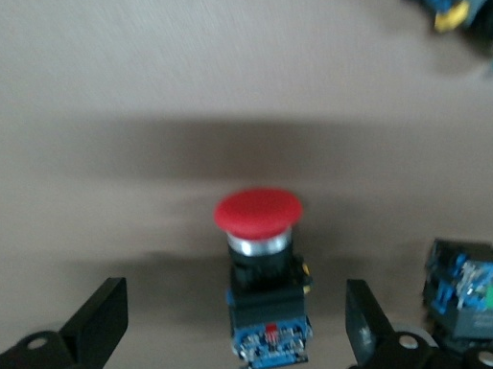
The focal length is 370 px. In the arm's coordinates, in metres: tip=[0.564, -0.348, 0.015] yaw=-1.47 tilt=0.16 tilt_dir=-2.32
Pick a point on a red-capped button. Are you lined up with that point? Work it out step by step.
Red-capped button: pixel (259, 214)
Going straight down, the gripper lands at: (237, 287)
Offset right in the picture ≈ 0.010 m
Offset up in the picture ≈ 0.034 m
Picture right, in the arm's axes = (cos(yaw), sin(yaw)) = (cos(-1.47), sin(-1.47)) = (0.101, -0.995)
Picture up, in the arm's axes = (-sin(yaw), cos(yaw)) = (0.995, 0.101)
Move = offset right × picture right + offset up × picture up = 0.010 × (0.101, -0.995) + 0.034 × (0.995, 0.101) = (0.035, -0.007) m
New position = tip + move = (0.564, -0.348) + (0.035, -0.007) = (0.599, -0.355) m
Length of the move = √(0.035² + (-0.007)²) = 0.036 m
Lined up (within 0.02 m)? 0.036 ≥ 0.02, so no
